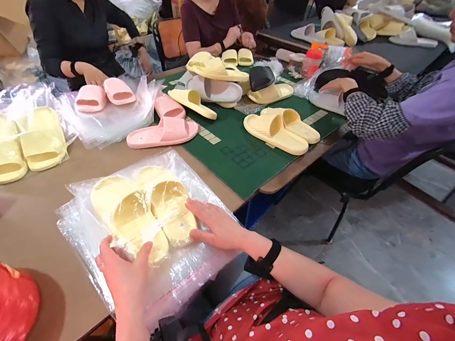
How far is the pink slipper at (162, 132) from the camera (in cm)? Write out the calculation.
Edge pixels: (126, 137), (198, 128)
Physical size across the line of sight ≈ 26.2 cm
Apparent size = √((198 − 126)² + (137 − 128)²) = 73 px
Focal length ≈ 200 px
Depth = focal length × physical size / apparent size = 200 × 26.2 / 73 = 71.8 cm
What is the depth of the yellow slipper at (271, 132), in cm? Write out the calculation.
Edge pixels: (244, 117), (308, 148)
Physical size across the line of sight ≈ 26.5 cm
Apparent size = √((308 − 244)² + (148 − 117)²) = 71 px
Depth = focal length × physical size / apparent size = 200 × 26.5 / 71 = 74.6 cm
